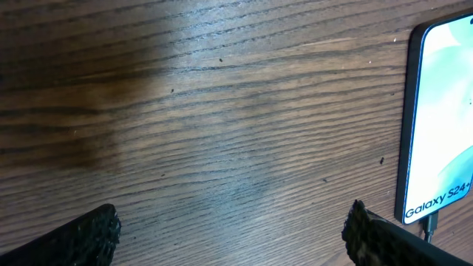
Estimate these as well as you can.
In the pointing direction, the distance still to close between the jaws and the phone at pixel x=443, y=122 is 8.1 cm.
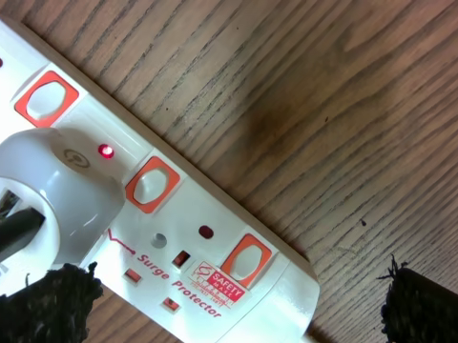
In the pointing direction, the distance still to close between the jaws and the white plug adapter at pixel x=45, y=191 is 1.4 cm.
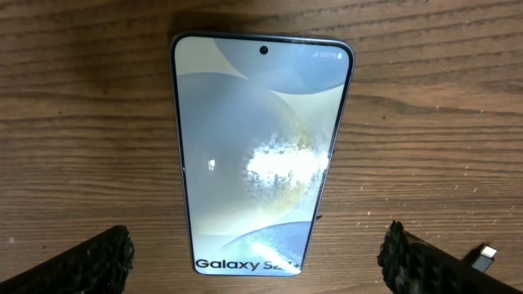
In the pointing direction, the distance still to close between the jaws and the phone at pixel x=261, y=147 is 4.7 cm.
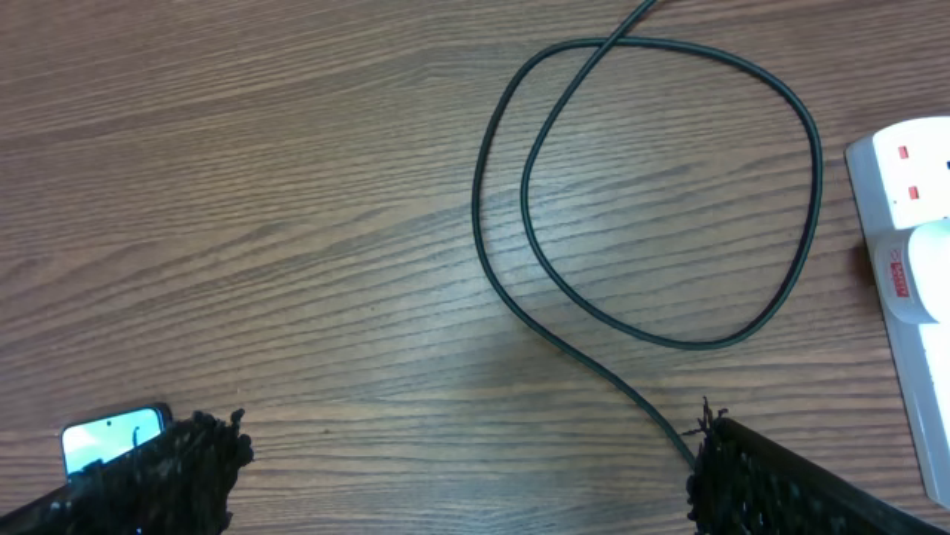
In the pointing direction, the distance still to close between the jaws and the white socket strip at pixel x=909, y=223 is 16.4 cm.
